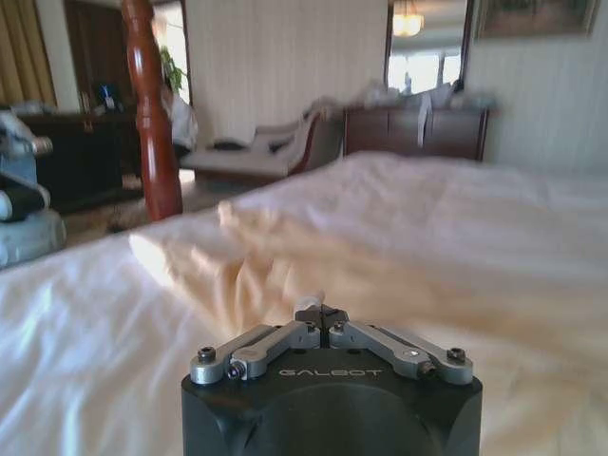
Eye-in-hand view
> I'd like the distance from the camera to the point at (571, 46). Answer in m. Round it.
2.8 m
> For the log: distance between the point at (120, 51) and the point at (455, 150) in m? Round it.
4.1 m
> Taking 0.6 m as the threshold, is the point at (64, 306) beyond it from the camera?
no
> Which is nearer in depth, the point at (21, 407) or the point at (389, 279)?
the point at (21, 407)
